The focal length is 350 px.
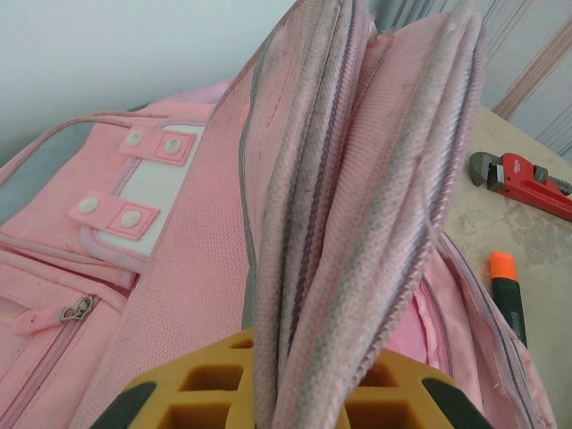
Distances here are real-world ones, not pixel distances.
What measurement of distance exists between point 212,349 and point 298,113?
54mm

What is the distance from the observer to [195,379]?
66 mm

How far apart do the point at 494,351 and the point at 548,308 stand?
0.180 metres

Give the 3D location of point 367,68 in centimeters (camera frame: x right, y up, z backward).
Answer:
(1.8, 3.1, -7.5)

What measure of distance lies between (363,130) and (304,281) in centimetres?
3.1

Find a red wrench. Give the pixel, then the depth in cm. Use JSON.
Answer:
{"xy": [527, 183], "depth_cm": 44.6}

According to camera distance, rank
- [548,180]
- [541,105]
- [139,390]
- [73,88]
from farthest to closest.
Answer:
[541,105]
[548,180]
[73,88]
[139,390]

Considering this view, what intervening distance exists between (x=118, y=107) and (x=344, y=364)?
442 millimetres

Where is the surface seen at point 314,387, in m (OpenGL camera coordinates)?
(0.005, -0.025, -0.050)

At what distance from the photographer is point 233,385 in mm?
74

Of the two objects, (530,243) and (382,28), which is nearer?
(530,243)

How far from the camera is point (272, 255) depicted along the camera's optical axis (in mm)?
63

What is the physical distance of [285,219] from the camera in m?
0.064

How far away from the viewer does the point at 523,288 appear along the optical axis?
1.227 feet

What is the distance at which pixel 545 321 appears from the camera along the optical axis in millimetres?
355

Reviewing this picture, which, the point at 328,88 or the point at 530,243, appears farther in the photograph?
the point at 530,243

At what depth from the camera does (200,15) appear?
15.99 inches

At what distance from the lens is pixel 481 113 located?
56.0 cm

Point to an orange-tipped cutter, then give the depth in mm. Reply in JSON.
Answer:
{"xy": [505, 286], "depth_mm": 350}
